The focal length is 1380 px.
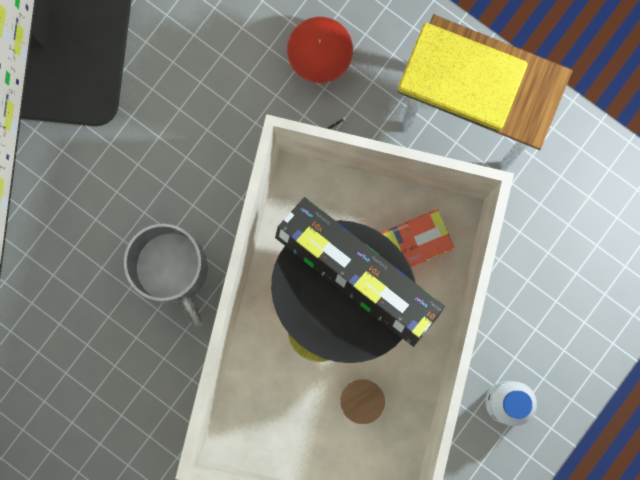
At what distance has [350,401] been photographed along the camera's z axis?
1.53 m

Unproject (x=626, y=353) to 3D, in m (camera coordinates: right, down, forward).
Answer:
(0.346, 0.128, 1.557)

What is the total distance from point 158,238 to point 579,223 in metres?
0.48

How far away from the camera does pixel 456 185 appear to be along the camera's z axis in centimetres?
151.1

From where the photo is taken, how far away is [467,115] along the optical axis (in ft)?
4.42

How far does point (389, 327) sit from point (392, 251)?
93 millimetres

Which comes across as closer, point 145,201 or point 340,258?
point 340,258

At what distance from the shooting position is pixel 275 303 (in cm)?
142.0

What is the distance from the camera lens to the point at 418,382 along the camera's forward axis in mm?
1552

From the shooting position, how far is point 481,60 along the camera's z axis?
53.09 inches

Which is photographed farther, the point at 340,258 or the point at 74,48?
the point at 74,48

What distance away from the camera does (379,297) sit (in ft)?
4.59

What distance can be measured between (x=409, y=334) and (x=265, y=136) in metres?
0.25

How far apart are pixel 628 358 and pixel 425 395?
234mm

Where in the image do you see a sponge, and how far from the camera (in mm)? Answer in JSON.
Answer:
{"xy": [462, 77], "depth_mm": 1347}

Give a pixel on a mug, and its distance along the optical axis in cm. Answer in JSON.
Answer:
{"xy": [167, 267], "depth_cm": 156.5}

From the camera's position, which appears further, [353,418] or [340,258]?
[353,418]

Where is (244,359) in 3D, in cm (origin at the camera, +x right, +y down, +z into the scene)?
(-8.5, 13.5, 155.6)

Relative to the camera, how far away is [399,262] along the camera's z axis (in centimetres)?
146.9
